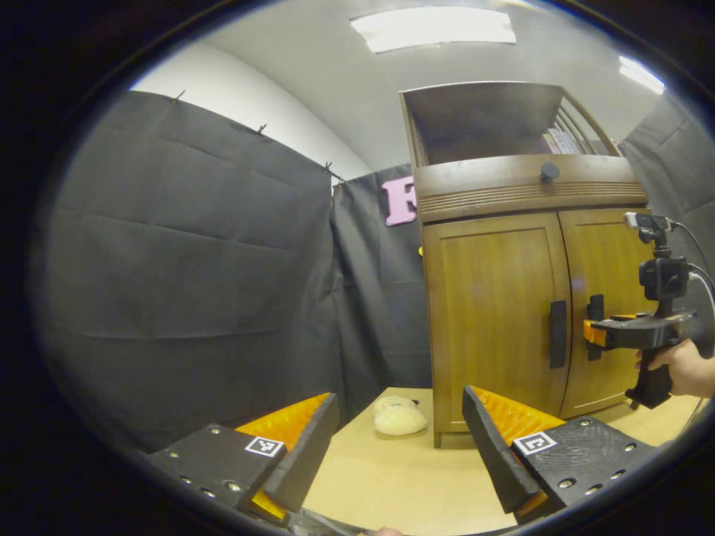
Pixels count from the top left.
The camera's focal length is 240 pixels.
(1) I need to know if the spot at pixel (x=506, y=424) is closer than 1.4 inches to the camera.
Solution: no
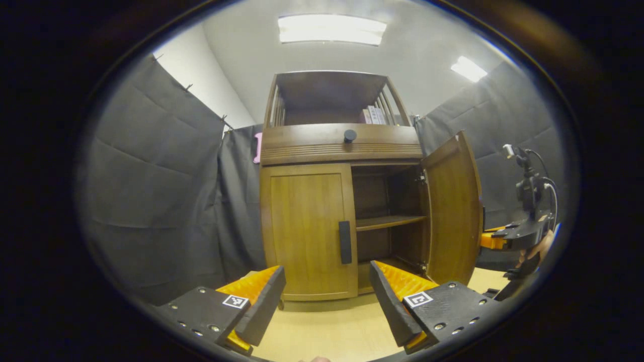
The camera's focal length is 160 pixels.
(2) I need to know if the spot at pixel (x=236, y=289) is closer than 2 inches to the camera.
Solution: no
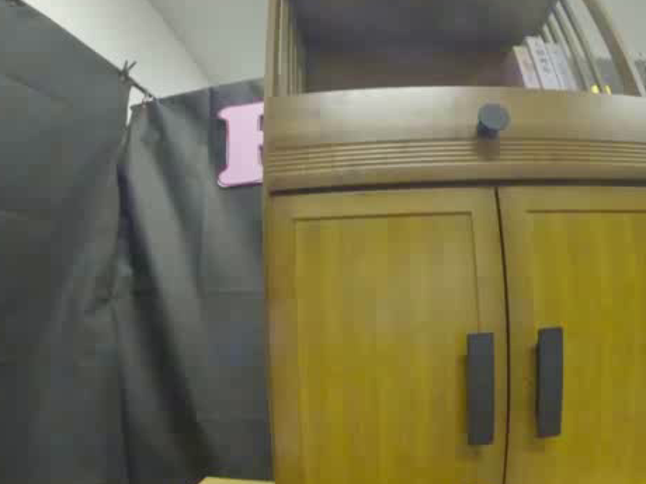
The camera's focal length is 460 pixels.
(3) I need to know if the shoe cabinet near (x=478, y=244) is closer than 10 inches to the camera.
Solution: no
